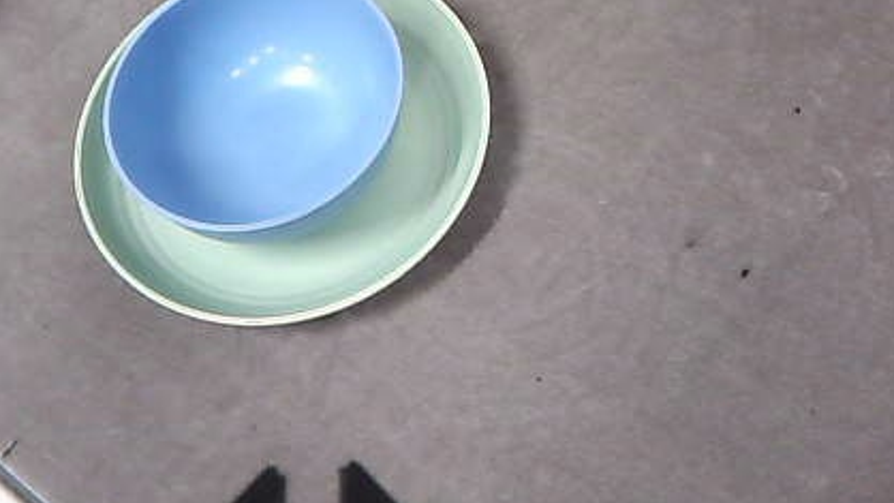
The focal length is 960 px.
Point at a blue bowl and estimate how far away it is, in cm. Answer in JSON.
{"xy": [255, 88], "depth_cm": 47.0}
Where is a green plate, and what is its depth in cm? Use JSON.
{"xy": [306, 275], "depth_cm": 43.3}
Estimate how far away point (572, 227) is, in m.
0.427
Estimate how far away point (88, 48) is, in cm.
52.7
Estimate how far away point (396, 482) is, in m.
0.399
